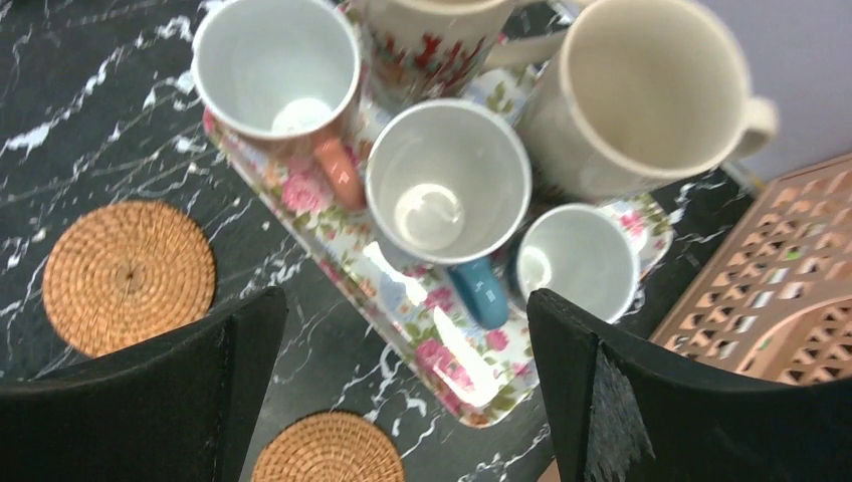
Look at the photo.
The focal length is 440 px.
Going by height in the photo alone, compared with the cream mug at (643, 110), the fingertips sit lower.
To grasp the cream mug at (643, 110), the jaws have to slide right.
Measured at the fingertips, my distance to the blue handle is 8 centimeters.
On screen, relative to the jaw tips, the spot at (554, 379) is lower.
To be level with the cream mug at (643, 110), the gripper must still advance 13 centimeters.
